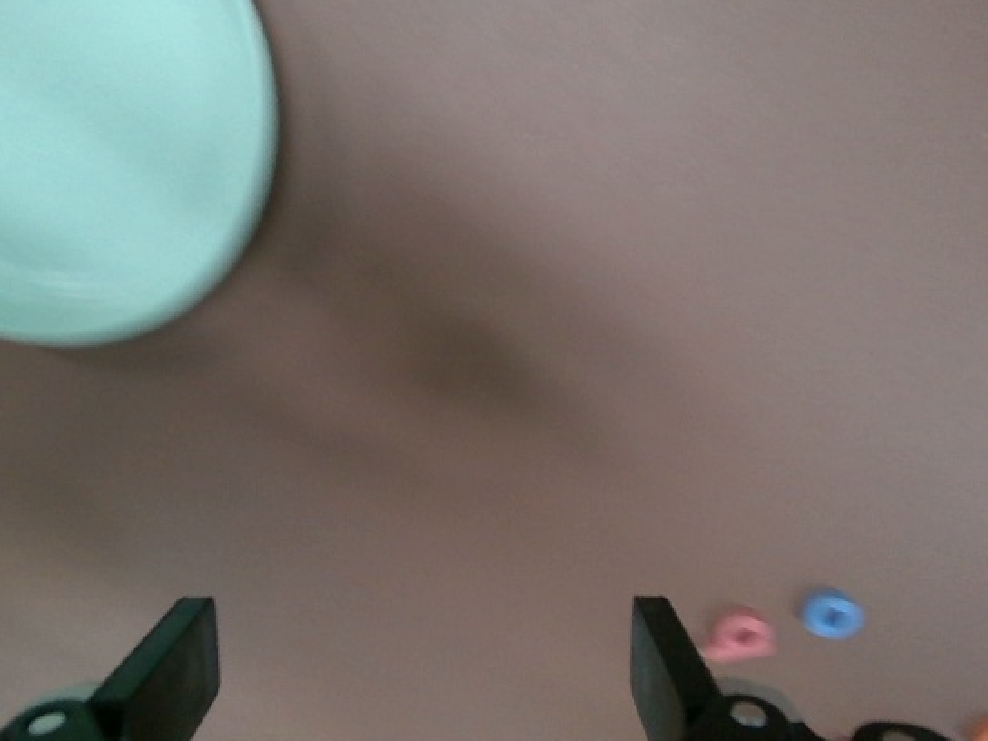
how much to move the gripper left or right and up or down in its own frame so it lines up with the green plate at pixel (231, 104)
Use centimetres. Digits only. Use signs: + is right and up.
(-8.4, 14.7)

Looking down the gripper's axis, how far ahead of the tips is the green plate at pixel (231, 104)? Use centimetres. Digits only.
12.4

